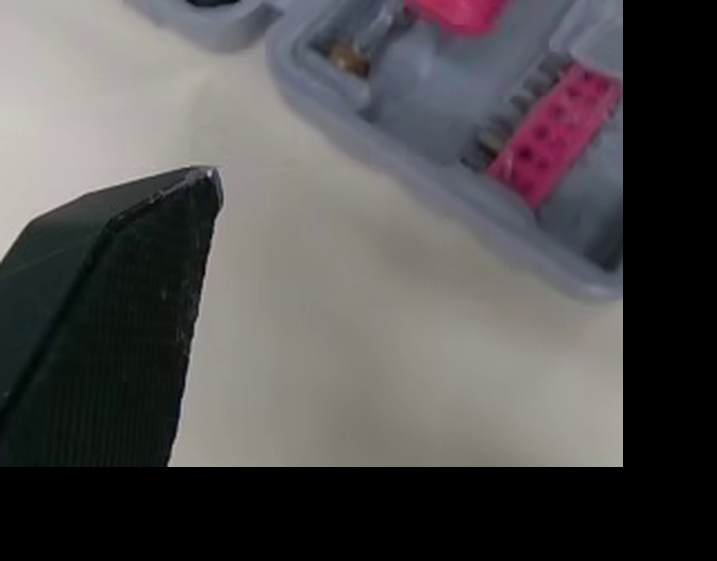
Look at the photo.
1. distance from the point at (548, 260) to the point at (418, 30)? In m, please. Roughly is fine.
About 0.08 meters.
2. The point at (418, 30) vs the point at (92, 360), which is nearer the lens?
Going with the point at (92, 360).
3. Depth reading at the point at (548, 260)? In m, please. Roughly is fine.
0.21 meters.
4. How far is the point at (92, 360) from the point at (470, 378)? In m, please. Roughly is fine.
The distance is about 0.16 meters.
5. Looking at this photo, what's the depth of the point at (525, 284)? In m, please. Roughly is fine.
Somewhere near 0.23 meters.
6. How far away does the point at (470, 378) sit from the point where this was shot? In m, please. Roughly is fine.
Close to 0.22 meters.
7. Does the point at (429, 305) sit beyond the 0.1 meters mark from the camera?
yes
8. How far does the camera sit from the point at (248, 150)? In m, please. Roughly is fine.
Approximately 0.24 meters.
